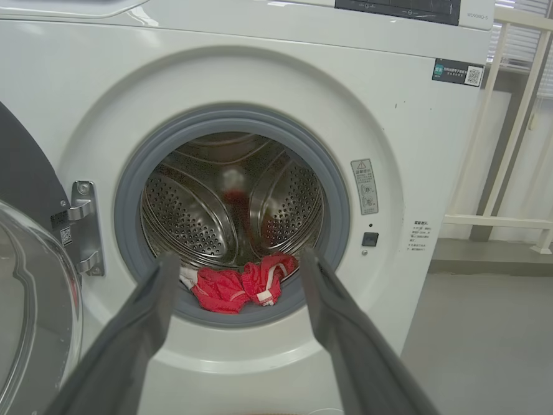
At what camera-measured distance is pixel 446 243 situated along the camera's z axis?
1477 millimetres

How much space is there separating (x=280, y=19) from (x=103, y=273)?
1.301ft

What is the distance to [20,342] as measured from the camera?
264 mm

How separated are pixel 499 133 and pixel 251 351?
57.28 inches

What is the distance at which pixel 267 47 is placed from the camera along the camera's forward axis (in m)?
0.335

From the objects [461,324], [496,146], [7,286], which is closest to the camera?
[7,286]

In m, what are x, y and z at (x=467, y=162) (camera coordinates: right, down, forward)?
(0.814, -0.193, 1.351)

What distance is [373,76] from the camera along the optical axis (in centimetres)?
36.6

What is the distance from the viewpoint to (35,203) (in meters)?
0.274

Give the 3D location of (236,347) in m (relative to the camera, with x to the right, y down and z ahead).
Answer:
(-0.065, 0.226, 0.486)

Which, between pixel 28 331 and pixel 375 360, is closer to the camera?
pixel 375 360

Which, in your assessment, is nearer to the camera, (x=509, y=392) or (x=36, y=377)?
(x=36, y=377)

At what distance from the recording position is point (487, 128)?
135.9 cm

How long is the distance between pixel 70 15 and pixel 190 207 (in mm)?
499

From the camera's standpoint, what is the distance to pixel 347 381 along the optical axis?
2.62 inches

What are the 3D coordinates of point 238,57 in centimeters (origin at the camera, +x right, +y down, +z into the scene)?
(-4.3, -17.2, 34.2)

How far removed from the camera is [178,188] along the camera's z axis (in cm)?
71.9

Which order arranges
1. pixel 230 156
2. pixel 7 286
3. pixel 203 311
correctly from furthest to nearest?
pixel 230 156 > pixel 203 311 > pixel 7 286

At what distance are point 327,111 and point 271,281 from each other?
0.290 m

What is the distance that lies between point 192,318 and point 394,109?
1.331ft

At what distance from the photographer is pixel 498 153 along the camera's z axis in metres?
1.401

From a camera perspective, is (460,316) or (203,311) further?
(460,316)

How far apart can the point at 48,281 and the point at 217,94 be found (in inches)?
10.56
